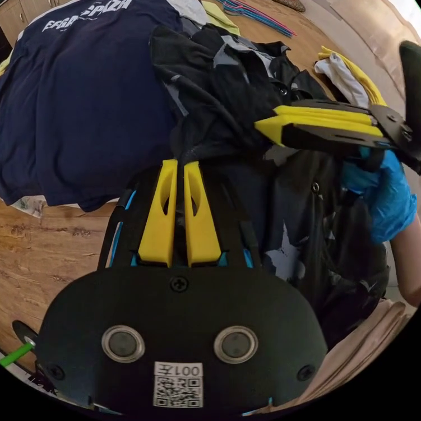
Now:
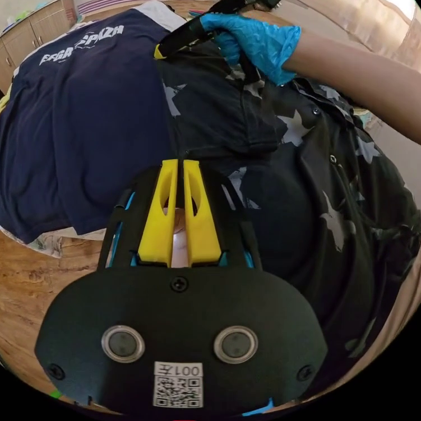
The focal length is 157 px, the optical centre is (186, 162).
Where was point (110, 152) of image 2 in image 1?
[82, 137]
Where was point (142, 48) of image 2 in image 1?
[142, 27]
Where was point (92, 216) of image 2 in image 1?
[61, 192]
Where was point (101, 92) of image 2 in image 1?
[85, 73]
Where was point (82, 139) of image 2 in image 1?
[59, 120]
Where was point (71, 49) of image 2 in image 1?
[75, 18]
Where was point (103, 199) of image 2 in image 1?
[71, 180]
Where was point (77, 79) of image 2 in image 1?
[66, 57]
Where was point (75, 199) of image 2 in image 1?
[48, 175]
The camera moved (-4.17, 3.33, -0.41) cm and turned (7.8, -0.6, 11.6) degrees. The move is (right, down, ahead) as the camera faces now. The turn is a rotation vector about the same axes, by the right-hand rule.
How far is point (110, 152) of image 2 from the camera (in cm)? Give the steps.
In image 1: (82, 137)
Lens distortion: too large to triangulate
Estimated depth ≈ 19.0 cm
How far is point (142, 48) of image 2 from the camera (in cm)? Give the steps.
In image 1: (142, 27)
Lens distortion: too large to triangulate
Estimated depth ≈ 26.7 cm
